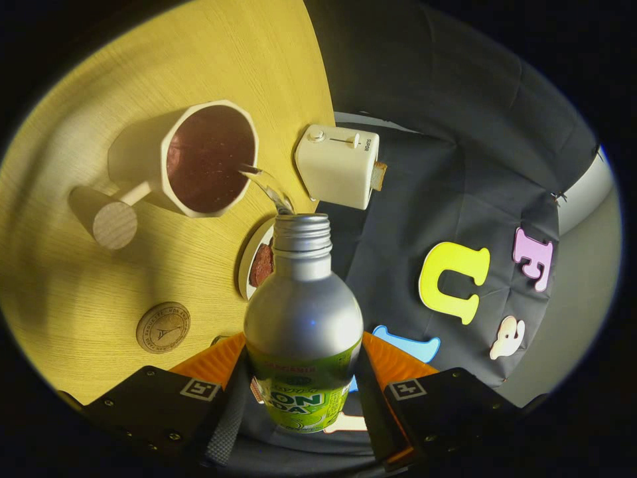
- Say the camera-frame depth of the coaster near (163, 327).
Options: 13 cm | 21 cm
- 21 cm
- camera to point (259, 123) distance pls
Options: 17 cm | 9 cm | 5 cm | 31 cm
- 31 cm
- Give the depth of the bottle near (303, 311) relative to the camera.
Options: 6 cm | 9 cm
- 9 cm
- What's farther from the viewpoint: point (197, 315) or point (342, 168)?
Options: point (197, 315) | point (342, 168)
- point (342, 168)
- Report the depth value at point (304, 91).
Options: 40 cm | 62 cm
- 40 cm
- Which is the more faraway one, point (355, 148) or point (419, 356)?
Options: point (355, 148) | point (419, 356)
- point (419, 356)
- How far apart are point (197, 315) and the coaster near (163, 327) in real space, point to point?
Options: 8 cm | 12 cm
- 8 cm
